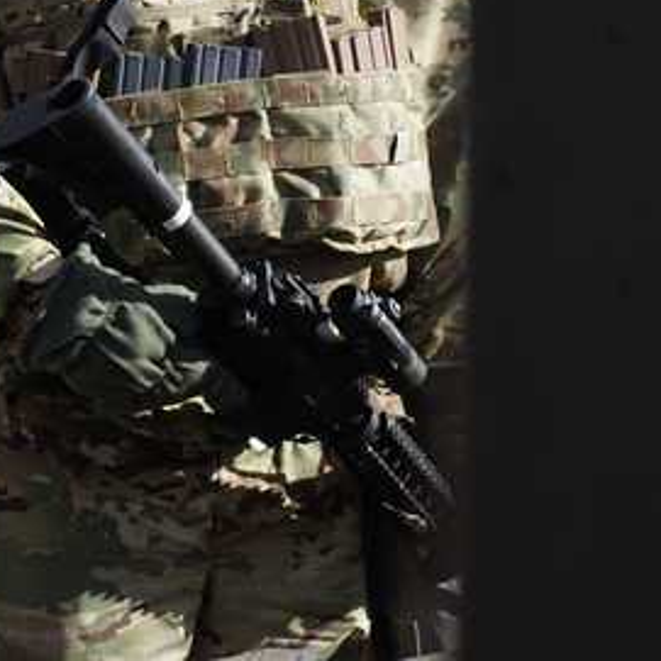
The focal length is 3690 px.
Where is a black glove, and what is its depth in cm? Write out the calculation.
Pixel: (123, 342)
Edge pixels: (40, 306), (245, 393)
Apparent size = √((245 - 40)² + (393 - 306)²) = 223 px
Physical size ≈ 17.7 cm
Depth = focal length × physical size / apparent size = 3690 × 17.7 / 223 = 292.9 cm
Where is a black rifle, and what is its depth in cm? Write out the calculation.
Pixel: (262, 335)
Edge pixels: (42, 96), (457, 569)
Apparent size = √((457 - 42)² + (569 - 96)²) = 629 px
Physical size ≈ 51.0 cm
Depth = focal length × physical size / apparent size = 3690 × 51.0 / 629 = 299.2 cm
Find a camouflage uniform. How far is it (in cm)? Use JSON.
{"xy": [252, 162], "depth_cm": 305.2}
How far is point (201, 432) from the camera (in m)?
3.004
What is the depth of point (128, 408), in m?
2.947
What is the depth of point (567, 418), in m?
1.515
